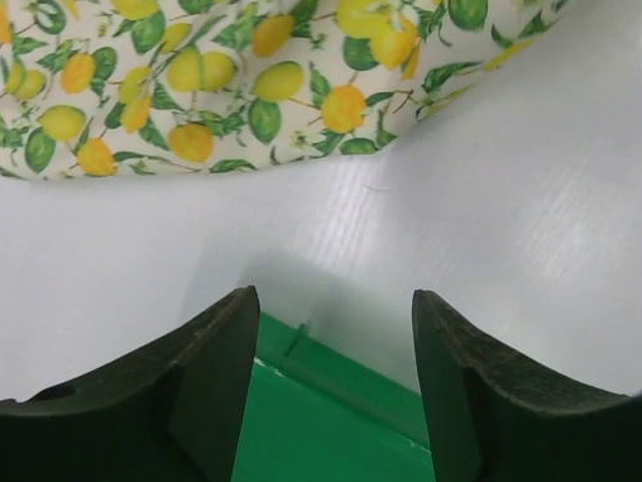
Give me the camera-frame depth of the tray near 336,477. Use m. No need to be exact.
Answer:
0.31
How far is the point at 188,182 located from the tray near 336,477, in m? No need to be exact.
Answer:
0.20
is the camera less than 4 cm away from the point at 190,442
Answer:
No
